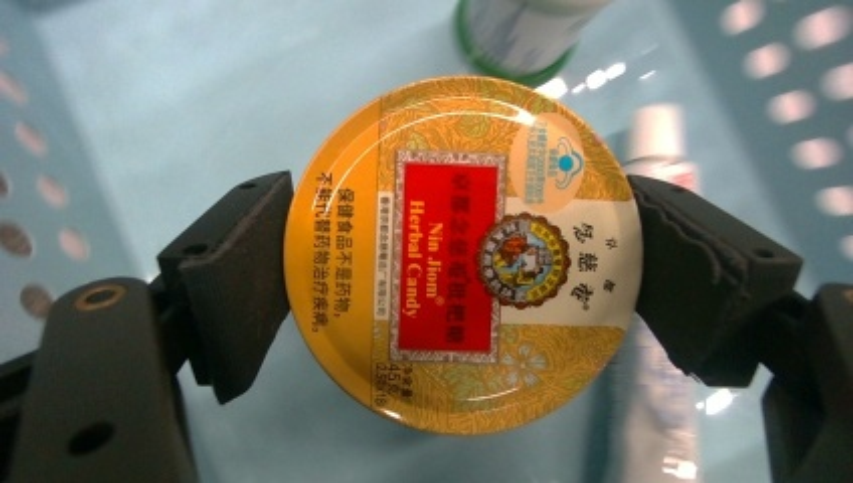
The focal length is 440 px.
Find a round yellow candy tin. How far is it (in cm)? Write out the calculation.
Pixel: (463, 244)
Endpoints: (284, 255), (640, 255)
Size in the image = 640 - 284 = 356 px
Real size ≈ 6.4 cm
Depth = focal length * real size / size in the image = 440 * 6.4 / 356 = 7.9 cm
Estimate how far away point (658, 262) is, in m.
0.079
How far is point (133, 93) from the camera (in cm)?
13.4
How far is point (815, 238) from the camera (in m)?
0.132
